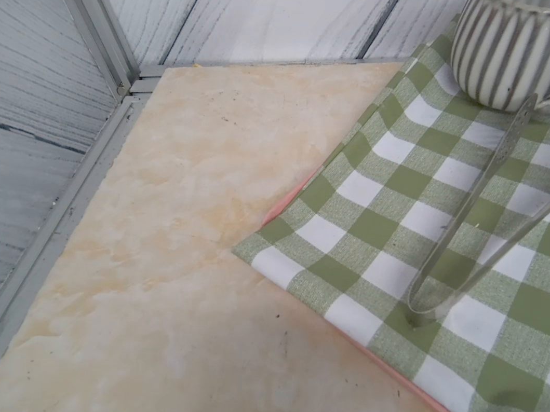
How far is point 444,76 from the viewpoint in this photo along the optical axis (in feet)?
0.996

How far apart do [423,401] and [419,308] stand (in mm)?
43

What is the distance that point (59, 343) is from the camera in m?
0.205

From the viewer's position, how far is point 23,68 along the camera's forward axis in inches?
13.40

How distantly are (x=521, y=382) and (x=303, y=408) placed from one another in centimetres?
10.3

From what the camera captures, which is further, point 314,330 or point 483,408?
point 314,330

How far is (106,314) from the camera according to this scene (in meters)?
0.214

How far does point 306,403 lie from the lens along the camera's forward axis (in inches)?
6.58

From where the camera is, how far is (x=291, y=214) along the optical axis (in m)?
0.226

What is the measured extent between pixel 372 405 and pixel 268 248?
3.69 inches

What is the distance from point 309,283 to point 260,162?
12.3 centimetres

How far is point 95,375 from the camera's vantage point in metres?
0.190

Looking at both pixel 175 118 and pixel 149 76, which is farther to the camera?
pixel 149 76

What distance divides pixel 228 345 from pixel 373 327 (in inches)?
3.16

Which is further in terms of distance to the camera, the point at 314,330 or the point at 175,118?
the point at 175,118

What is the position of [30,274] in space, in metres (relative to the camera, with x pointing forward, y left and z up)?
(0.265, 0.185, -0.050)

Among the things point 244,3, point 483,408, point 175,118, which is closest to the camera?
point 483,408

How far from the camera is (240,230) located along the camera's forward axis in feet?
0.787

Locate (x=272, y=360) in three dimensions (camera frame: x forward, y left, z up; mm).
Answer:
(183, 1, -79)

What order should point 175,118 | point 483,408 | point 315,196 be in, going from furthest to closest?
1. point 175,118
2. point 315,196
3. point 483,408

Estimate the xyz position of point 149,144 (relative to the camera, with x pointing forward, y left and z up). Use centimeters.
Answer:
(31.4, 10.9, 4.9)

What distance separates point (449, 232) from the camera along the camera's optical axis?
0.201 m

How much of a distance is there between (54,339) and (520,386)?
0.827ft
